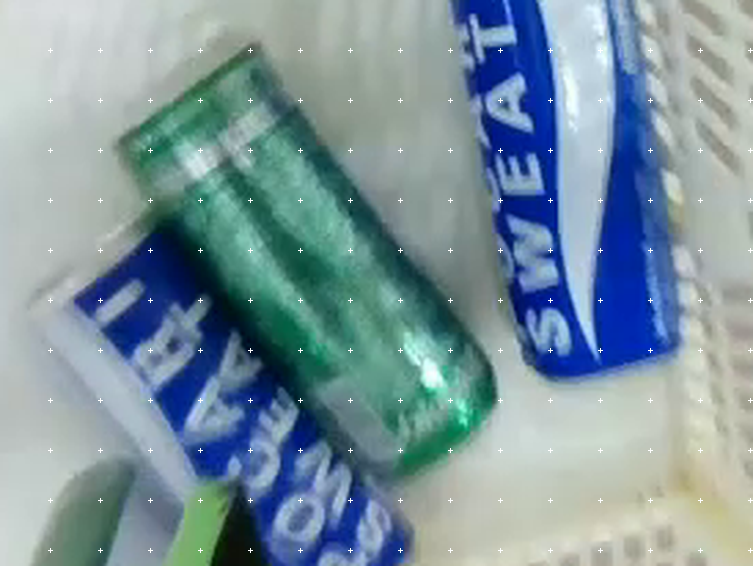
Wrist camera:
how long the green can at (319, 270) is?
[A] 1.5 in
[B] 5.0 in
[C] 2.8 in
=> [B] 5.0 in
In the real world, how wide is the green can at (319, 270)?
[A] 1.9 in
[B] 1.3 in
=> [A] 1.9 in
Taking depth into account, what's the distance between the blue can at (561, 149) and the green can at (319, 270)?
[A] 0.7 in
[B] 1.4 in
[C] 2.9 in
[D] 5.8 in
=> [C] 2.9 in
